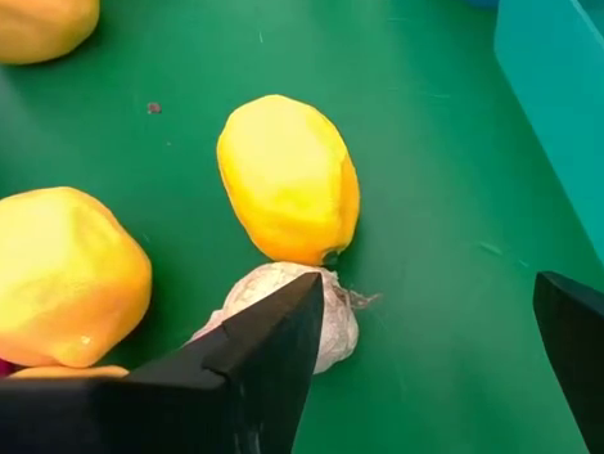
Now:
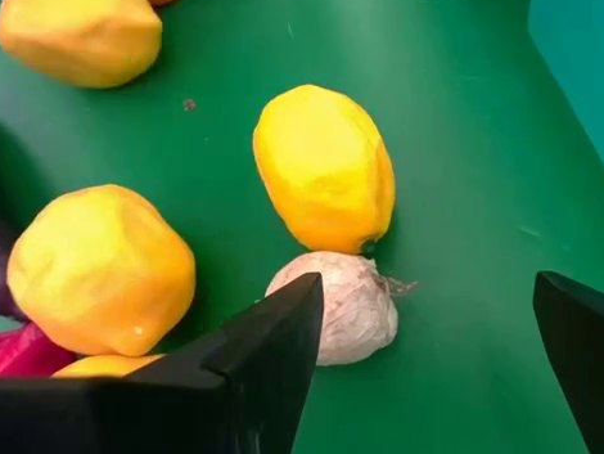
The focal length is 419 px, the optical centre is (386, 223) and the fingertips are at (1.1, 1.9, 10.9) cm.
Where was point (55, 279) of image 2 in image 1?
out of view
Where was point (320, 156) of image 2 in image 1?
[285, 167]
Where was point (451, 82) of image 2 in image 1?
[419, 99]
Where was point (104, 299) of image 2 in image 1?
[50, 307]
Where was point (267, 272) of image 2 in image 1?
[227, 281]
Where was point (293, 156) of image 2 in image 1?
[258, 166]
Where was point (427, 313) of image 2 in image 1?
[389, 325]
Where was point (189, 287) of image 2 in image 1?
[144, 295]
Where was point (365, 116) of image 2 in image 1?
[333, 129]
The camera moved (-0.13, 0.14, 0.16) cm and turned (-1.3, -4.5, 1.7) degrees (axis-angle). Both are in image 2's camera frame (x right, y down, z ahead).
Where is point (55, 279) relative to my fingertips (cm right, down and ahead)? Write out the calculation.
In image 1: out of view, so can't triangulate
Depth by eye ≈ 13.7 cm
Right of the camera = (x − centre x) × depth / focal length = (55 − 386) × 13.7 / 419 = -10.8 cm
Down from the camera = (y − centre y) × depth / focal length = (279 − 223) × 13.7 / 419 = 1.8 cm
From the fingertips = (right, down, depth) − fingertips = (-10.8, 1.8, 13.7) − (1.1, 1.9, 10.9) = (-11.9, -0.1, 2.8) cm
Is that point where the fingertips would close? no
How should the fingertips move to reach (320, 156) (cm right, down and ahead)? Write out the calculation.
In image 1: (285, 167)
Lens distortion: small
Corrected for the turn = (285, 167) rotated by (1.3, 4.5, -1.7) degrees = (317, 161)
Disparity in y = 161 − 156 = 5 px, too small to triangulate
Depth by eye ≈ 14.9 cm
Right of the camera = (x − centre x) × depth / focal length = (320 − 386) × 14.9 / 419 = -2.3 cm
Down from the camera = (y − centre y) × depth / focal length = (156 − 223) × 14.9 / 419 = -2.4 cm
From the fingertips = (right, down, depth) − fingertips = (-2.3, -2.4, 14.9) − (1.1, 1.9, 10.9) = (-3.4, -4.3, 4.0) cm
Is that point where the fingertips would close? no
